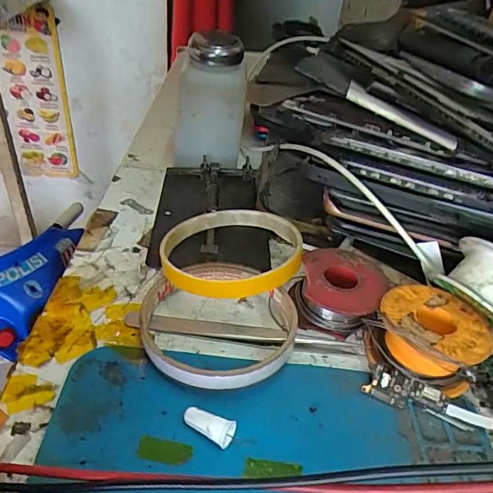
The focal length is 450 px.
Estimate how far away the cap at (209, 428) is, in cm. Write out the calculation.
Edge pixels: (182, 417), (234, 436)
True span ≈ 2.4 cm
Span in the image = √((234 - 182)² + (436 - 417)²) = 55 px
Depth = focal length · true span / span in the image = 450 · 2.4 / 55 = 19.6 cm
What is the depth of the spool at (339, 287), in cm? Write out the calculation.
Edge pixels: (303, 255), (389, 288)
True span ≈ 5.3 cm
Span in the image = √((389 - 303)² + (288 - 255)²) = 92 px
Depth = focal length · true span / span in the image = 450 · 5.3 / 92 = 25.9 cm
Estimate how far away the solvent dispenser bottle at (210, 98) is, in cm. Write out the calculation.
Edge pixels: (211, 30), (199, 166)
True span ≈ 11.1 cm
Span in the image = √((211 - 199)² + (166 - 30)²) = 137 px
Depth = focal length · true span / span in the image = 450 · 11.1 / 137 = 36.5 cm
